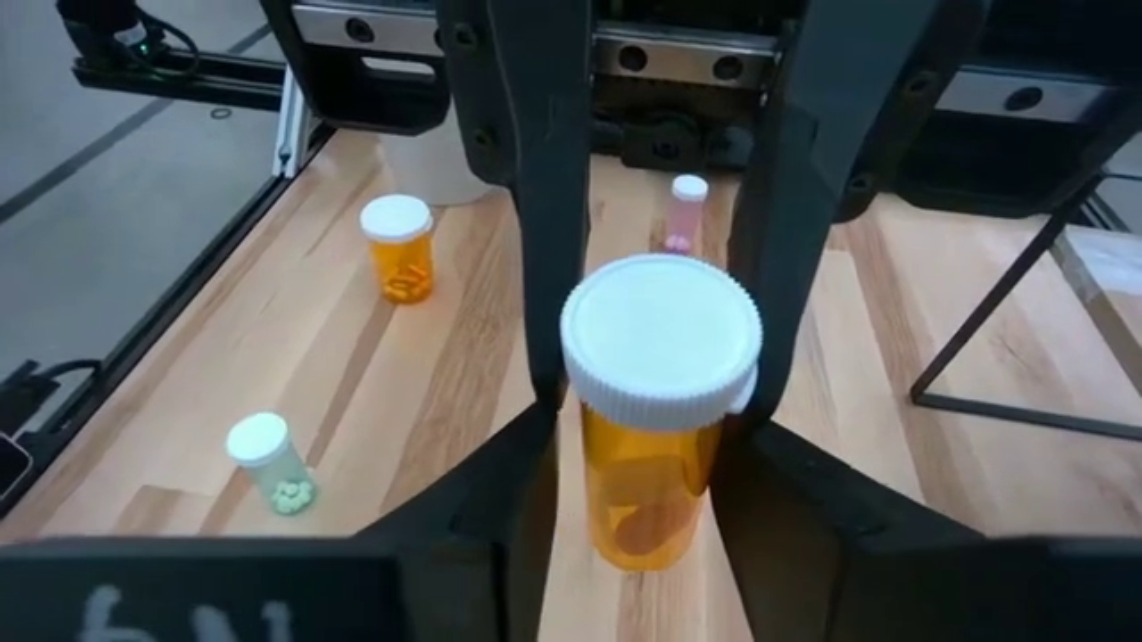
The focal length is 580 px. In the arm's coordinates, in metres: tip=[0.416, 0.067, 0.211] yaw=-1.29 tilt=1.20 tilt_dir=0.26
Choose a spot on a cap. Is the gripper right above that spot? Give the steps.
Cap: pixel (661, 339)
Spot straight below the gripper: (634, 423)
Error right in the picture ≈ -0.001 m
Error up in the picture ≈ -0.012 m (measured parallel to the ground, though from here the point appears above the landing spot)
Picture right, in the arm's axes = (cos(yaw), sin(yaw)) = (cos(-1.29), sin(-1.29)) = (0.277, -0.961)
Picture up, in the arm's axes = (-sin(yaw), cos(yaw)) = (0.961, 0.277)
Move = error right × picture right + error up × picture up = -0.001 × (0.277, -0.961) + (-0.012) × (0.961, 0.277) = (-0.012, -0.002) m
Goal = tip + move = (0.416, 0.067) + (-0.012, -0.002) = (0.404, 0.065) m
Length of the move = √((-0.012)² + (-0.002)²) = 0.012 m
Lined up (within 0.02 m)? 0.012 < 0.02, so yes
